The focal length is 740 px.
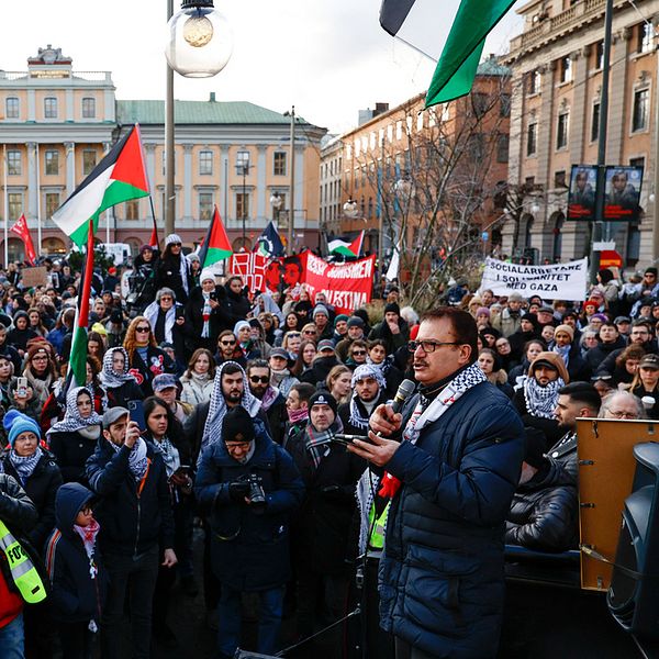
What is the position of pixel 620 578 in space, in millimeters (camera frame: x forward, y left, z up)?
(2436, -954, -817)

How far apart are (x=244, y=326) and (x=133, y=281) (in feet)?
25.7

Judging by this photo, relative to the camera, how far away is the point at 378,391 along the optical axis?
604cm

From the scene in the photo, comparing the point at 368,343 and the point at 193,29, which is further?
the point at 368,343

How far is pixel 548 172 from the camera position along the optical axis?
142ft

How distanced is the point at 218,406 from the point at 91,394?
0.93 metres

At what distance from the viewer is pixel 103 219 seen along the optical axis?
62.8m

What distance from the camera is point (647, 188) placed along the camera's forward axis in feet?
108

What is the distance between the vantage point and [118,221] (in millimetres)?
65375

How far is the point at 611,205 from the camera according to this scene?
52.5 ft

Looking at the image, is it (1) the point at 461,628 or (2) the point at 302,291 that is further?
(2) the point at 302,291

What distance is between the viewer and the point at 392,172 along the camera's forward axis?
1903 cm

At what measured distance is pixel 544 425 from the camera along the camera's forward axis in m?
5.14

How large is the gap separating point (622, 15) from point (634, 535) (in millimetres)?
38497

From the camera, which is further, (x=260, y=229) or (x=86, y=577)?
(x=260, y=229)

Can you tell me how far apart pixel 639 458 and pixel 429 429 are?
724 millimetres

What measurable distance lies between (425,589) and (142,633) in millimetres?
2592

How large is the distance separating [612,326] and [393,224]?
325 inches

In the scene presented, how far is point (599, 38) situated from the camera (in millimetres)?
37344

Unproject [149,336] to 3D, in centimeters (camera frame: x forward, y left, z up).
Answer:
(773, 187, -7)

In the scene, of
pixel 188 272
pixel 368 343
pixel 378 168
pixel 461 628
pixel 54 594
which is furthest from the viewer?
pixel 378 168

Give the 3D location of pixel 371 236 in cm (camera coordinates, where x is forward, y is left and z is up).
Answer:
(6319, -360, 791)

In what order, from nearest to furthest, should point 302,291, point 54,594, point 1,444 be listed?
point 54,594, point 1,444, point 302,291
